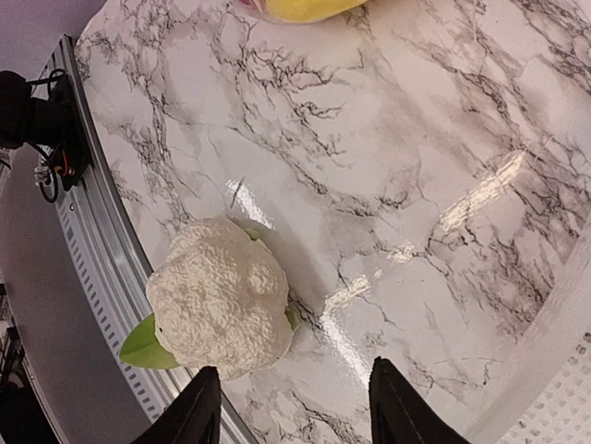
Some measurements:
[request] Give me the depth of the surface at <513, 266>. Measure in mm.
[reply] 165mm
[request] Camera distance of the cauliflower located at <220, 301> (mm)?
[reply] 175mm
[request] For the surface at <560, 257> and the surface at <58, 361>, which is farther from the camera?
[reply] the surface at <58, 361>
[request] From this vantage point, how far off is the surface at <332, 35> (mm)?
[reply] 215mm
